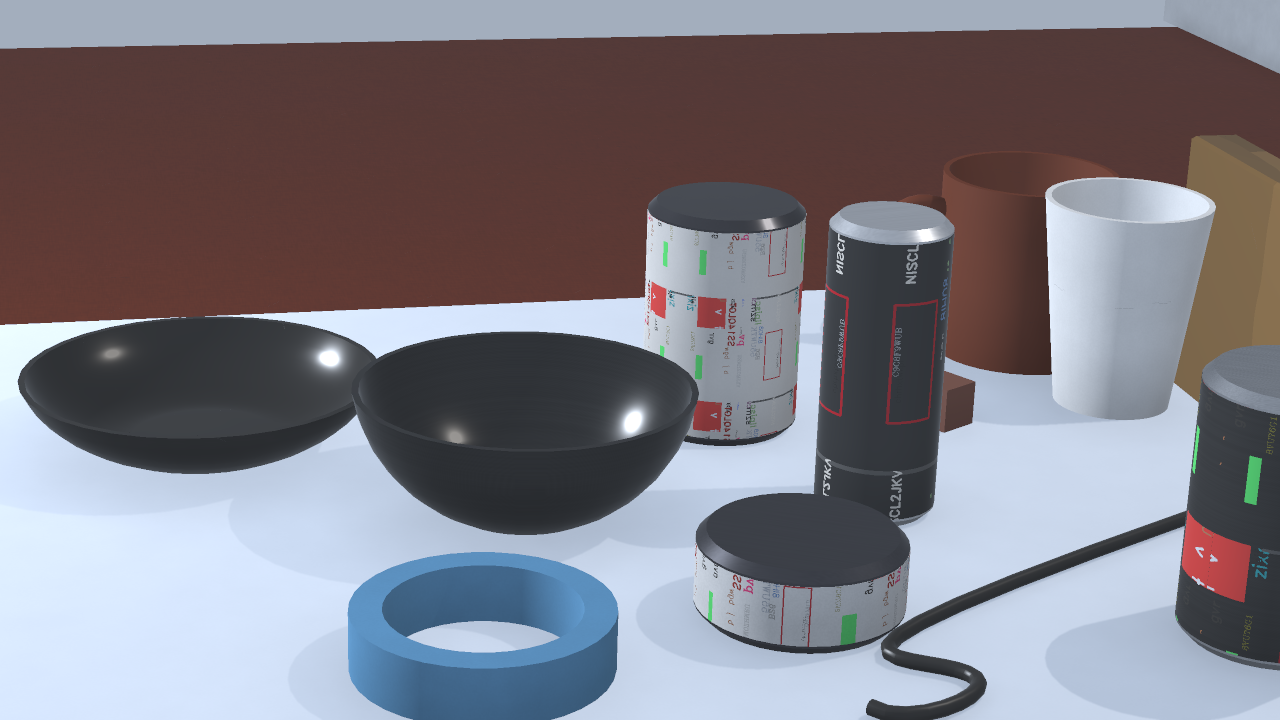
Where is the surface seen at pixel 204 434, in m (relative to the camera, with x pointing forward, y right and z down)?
(1.127, -0.201, 0.034)

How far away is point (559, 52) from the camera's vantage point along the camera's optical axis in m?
5.57

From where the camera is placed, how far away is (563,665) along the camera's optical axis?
0.88 metres

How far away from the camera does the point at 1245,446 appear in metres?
0.92

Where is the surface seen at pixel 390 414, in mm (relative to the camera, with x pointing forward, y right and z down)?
(1080, -110, 24)

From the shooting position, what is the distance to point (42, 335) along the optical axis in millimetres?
1263

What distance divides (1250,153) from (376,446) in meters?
1.78

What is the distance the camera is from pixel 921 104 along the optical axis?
519.2cm

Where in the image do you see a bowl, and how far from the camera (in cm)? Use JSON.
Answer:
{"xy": [196, 391], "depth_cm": 117.2}

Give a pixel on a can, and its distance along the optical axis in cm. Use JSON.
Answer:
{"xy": [884, 356], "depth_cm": 102.8}

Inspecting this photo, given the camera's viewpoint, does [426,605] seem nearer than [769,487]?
Yes

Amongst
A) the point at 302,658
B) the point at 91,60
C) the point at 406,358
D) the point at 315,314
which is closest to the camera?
the point at 302,658

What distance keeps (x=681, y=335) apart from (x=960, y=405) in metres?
0.15

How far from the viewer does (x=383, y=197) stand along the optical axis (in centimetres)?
439.0

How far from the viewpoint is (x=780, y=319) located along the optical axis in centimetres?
112.9

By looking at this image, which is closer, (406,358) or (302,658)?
(302,658)

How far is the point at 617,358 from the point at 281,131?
3.80m

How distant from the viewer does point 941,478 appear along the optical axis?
1114 millimetres

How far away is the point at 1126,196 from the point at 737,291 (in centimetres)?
23.2
